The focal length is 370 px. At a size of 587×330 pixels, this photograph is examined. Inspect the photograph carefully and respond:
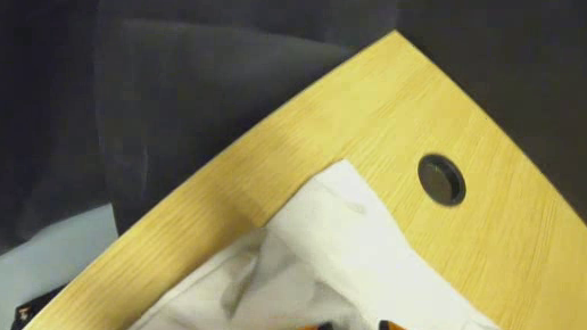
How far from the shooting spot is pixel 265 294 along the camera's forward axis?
0.195 m

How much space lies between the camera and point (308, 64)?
454 mm

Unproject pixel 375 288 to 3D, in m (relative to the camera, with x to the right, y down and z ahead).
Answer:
(0.054, 0.097, 0.232)

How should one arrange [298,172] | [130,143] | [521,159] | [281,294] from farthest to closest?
1. [130,143]
2. [521,159]
3. [298,172]
4. [281,294]

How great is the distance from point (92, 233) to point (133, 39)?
1.973ft

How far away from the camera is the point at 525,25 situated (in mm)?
265

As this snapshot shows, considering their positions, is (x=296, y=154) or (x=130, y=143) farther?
(x=130, y=143)

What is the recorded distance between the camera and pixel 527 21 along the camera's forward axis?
260 mm

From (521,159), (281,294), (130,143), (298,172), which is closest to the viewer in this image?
(281,294)

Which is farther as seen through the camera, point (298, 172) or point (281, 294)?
point (298, 172)

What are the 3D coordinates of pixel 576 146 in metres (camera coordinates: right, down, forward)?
(0.307, -0.026, 0.311)

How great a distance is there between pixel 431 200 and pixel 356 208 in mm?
89

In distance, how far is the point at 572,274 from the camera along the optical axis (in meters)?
0.332

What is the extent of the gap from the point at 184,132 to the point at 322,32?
0.246 meters

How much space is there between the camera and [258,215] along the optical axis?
0.236 metres

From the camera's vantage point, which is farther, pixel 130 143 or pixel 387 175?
pixel 130 143

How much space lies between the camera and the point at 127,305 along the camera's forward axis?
176 millimetres

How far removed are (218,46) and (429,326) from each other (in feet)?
1.306

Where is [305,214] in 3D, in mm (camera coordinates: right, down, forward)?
(8, 38, 244)

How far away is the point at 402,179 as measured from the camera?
304 millimetres

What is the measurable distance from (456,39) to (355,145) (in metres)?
0.177

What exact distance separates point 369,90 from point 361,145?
0.249ft

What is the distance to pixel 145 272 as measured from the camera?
19.1 centimetres
